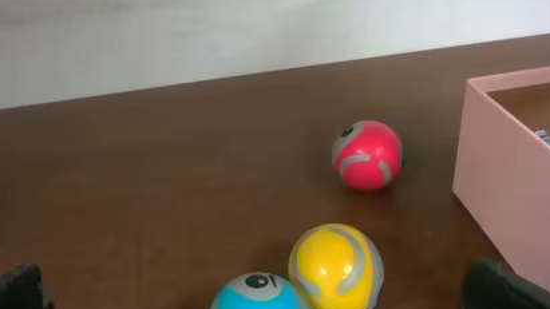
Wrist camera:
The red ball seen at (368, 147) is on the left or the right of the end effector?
right

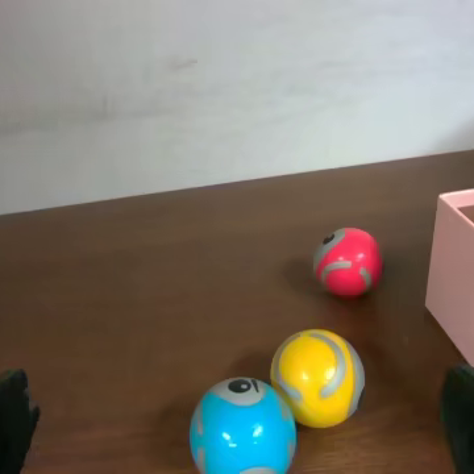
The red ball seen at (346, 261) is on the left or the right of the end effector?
right

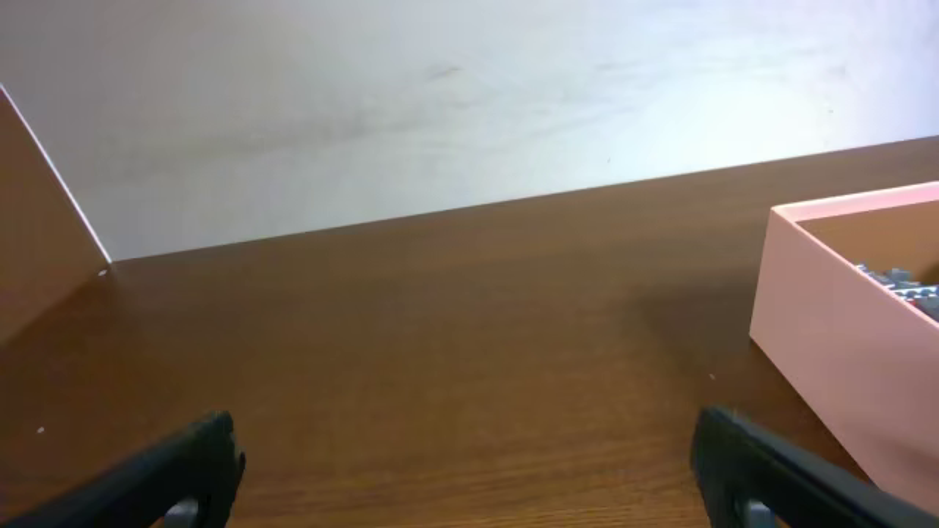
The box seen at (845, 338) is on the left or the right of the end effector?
right

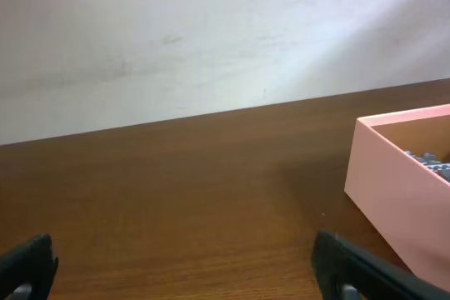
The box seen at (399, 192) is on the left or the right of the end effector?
right

